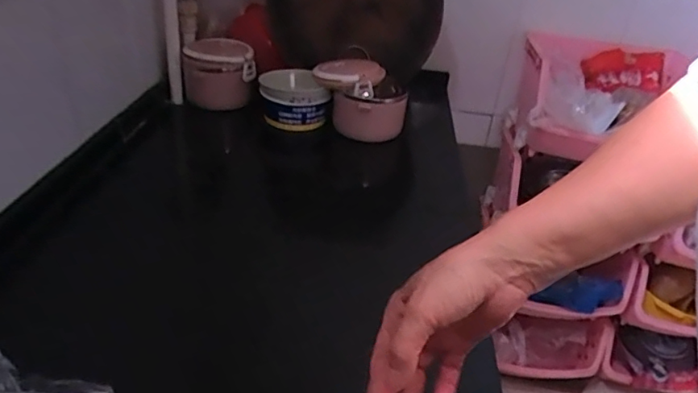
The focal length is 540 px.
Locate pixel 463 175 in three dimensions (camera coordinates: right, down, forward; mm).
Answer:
(303, -57, 1425)

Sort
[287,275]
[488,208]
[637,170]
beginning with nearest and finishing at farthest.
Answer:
[637,170], [287,275], [488,208]

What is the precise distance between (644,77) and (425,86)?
500mm

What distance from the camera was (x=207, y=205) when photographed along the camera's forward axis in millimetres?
1035

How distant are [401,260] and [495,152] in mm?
387

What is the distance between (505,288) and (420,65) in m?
0.89

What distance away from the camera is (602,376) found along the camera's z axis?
1433 millimetres

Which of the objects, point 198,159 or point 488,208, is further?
point 488,208

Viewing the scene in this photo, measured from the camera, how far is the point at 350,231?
138.8 centimetres

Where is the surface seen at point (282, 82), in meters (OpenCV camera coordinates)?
(-0.134, -0.231, 1.084)

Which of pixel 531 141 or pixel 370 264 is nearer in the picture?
pixel 531 141

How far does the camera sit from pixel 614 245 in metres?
0.37

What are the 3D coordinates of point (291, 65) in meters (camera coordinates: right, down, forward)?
(-0.124, -0.283, 1.156)

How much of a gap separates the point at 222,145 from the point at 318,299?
547 millimetres

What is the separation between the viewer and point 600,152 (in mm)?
374

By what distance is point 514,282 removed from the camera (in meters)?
0.38

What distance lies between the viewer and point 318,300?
56.12 inches

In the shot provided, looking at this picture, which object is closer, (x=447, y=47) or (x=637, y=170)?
(x=637, y=170)

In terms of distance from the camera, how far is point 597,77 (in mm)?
1253

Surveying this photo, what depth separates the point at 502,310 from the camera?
1.254 feet

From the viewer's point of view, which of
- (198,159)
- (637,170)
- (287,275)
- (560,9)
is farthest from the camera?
(287,275)

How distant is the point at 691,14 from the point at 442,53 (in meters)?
0.58

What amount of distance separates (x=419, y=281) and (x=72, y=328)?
691 millimetres
